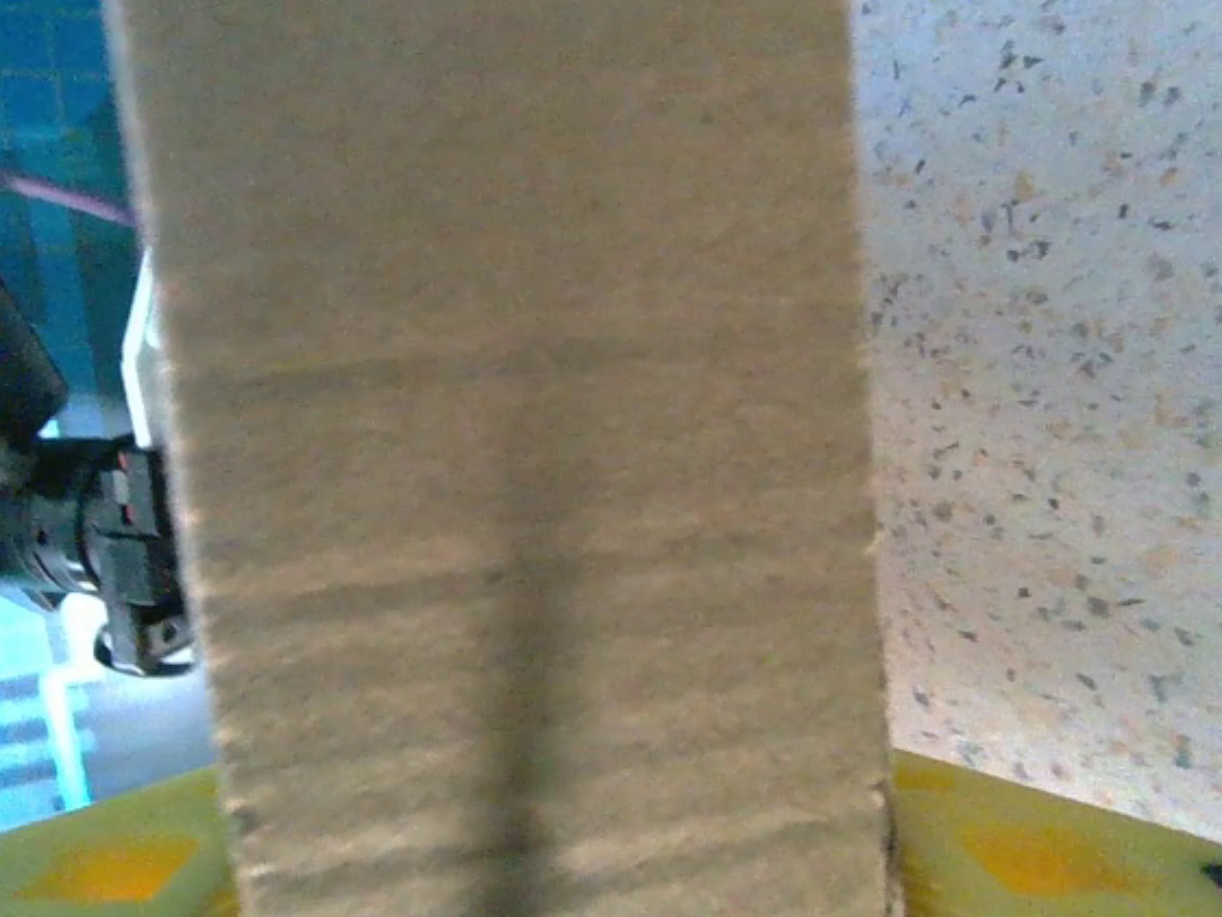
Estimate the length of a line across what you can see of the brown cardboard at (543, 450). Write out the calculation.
True size ≈ 4.7 cm
Edge pixels: (178, 470), (865, 434)
Size in pixels = √((865 - 178)² + (470 - 434)²) = 688 px
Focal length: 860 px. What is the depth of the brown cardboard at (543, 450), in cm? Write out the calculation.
Distance = focal length × true size / size in pixels = 860 × 4.7 / 688 = 5.9 cm
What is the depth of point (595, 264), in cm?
5.7
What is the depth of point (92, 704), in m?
0.692
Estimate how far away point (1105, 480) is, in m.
0.119
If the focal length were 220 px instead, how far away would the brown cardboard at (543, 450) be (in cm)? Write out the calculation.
Distance = focal length × true size / size in pixels = 220 × 4.7 / 688 = 1.5 cm
